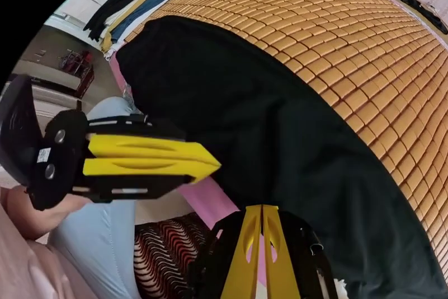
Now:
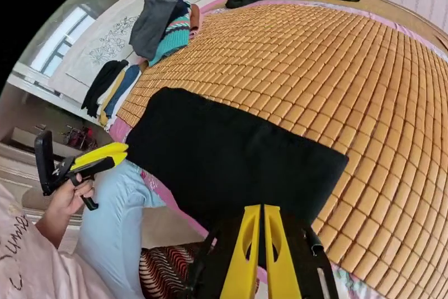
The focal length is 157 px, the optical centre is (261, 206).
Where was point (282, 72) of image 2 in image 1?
[393, 81]
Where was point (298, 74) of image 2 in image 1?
[409, 97]
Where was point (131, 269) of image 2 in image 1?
[125, 268]
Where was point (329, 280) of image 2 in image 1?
on the gripper
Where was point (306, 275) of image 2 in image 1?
on the gripper
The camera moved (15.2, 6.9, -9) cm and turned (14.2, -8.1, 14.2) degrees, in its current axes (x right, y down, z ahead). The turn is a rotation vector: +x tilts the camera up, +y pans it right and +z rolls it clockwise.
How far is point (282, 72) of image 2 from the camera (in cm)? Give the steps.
Match in image 1: (393, 81)
Lens distortion: too large to triangulate
Depth ~ 27.2 cm
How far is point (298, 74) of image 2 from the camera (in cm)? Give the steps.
Match in image 1: (409, 97)
Lens distortion: too large to triangulate
Depth ~ 26.1 cm
